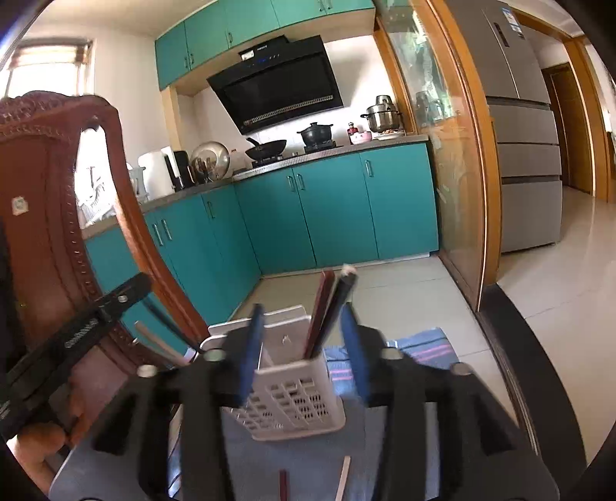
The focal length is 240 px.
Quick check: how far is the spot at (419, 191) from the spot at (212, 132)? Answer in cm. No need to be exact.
Around 172 cm
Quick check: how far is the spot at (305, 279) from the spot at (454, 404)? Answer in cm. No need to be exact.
Around 158 cm
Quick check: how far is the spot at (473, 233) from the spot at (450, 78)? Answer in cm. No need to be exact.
Around 68 cm
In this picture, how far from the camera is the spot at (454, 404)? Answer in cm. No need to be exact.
Around 5 cm
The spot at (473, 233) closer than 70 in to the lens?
Yes
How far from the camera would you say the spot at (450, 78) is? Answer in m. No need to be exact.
Around 0.64 m
